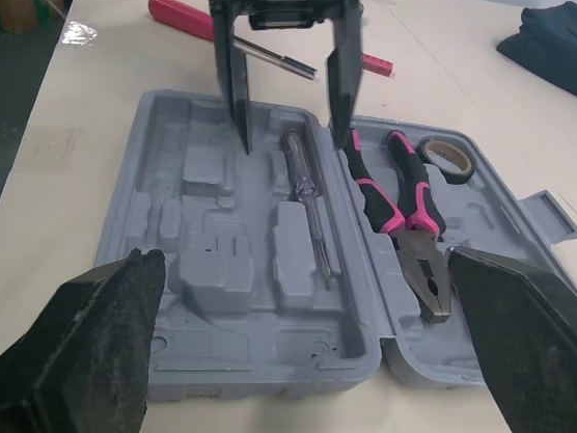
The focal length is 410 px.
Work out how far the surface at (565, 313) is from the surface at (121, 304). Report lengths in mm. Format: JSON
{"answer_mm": 73}
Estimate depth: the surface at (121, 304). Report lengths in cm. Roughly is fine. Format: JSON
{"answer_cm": 7}
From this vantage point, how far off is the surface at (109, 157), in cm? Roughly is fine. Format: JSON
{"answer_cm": 24}
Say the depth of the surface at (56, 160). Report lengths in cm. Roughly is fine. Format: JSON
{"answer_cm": 23}
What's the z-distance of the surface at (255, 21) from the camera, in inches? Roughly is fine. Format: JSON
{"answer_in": 9}
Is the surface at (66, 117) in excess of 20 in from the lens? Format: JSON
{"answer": false}
